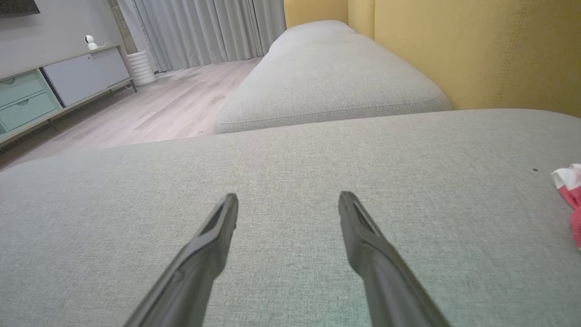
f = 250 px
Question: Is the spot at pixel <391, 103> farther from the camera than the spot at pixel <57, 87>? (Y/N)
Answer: N.

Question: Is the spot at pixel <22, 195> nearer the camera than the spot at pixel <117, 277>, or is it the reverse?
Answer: The spot at pixel <117, 277>.

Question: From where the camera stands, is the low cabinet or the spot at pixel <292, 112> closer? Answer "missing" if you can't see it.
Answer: The spot at pixel <292, 112>.

